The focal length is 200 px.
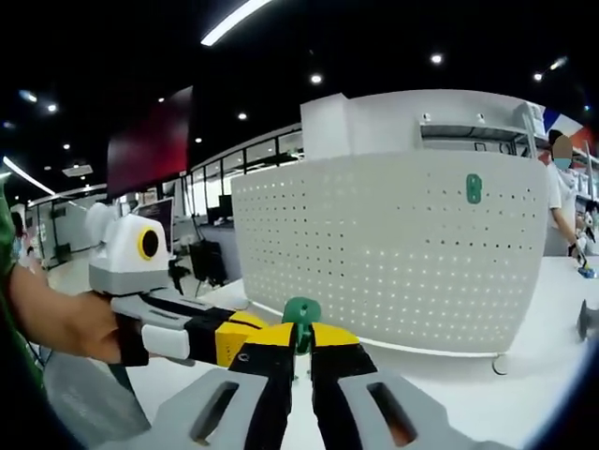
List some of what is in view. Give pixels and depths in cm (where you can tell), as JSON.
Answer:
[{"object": "plate", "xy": [393, 253], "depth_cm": 30.3}, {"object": "person", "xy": [564, 202]}, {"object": "green hook", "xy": [300, 312]}]

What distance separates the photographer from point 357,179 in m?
0.315

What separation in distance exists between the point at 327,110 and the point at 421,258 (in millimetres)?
2837

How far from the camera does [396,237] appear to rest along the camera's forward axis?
0.296 m

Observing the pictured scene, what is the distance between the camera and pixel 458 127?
1431 millimetres

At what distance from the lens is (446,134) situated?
5.585 ft

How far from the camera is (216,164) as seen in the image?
513.7 centimetres

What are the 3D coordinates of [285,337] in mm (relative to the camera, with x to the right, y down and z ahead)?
(-8, 51, 86)

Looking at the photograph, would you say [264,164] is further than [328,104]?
Yes

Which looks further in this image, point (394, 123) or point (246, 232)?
point (394, 123)

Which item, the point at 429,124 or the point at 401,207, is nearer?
the point at 401,207

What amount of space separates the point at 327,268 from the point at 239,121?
173.27 inches

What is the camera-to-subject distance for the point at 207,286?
2376mm

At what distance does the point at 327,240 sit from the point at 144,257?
30.6 centimetres

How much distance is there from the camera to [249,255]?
0.520m

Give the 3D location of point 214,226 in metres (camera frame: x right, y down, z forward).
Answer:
(-1.232, -0.078, 2.597)

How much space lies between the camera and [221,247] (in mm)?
2444

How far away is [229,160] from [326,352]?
218.26 inches
